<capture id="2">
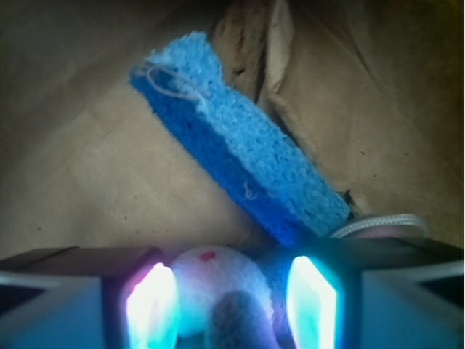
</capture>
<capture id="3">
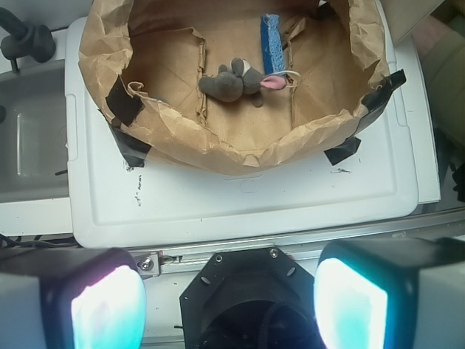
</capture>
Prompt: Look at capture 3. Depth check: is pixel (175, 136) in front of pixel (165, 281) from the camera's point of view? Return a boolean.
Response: True

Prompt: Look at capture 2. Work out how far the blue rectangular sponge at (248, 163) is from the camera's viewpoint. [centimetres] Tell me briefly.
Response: Estimated at 5.3 cm.

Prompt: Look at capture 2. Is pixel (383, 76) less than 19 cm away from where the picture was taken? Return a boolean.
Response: True

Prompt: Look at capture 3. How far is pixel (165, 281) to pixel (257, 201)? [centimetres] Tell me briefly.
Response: Approximately 14.0 cm.

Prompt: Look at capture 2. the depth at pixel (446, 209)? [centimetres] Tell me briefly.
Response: Close to 8.9 cm.

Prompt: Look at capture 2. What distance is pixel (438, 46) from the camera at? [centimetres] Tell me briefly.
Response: 8.3 cm, roughly.

